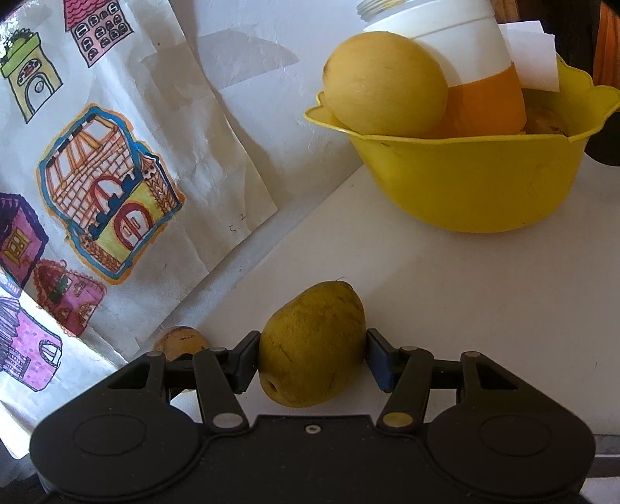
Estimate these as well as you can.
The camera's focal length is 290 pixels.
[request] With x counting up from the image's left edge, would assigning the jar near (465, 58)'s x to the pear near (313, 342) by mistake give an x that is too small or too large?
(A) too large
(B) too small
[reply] A
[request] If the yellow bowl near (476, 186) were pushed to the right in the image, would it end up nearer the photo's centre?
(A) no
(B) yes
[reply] A
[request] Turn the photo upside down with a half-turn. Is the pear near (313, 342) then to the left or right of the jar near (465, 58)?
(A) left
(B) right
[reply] B
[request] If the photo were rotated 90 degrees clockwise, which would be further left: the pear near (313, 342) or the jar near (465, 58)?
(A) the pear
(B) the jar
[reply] A
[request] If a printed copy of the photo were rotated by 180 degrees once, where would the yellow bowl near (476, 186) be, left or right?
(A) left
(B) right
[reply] A
